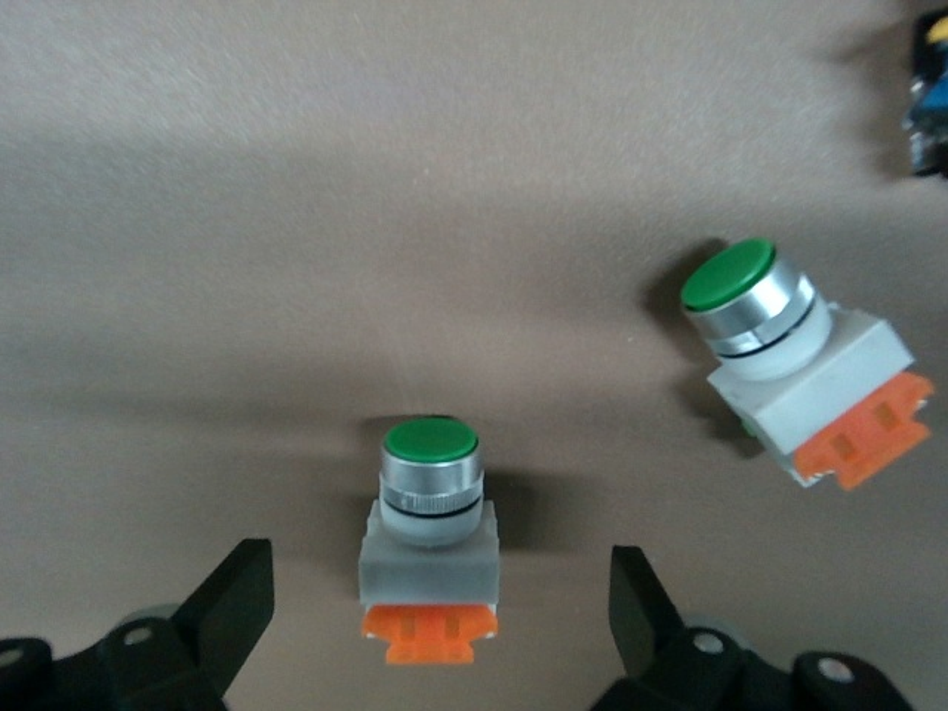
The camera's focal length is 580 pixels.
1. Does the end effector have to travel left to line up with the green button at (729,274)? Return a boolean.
false
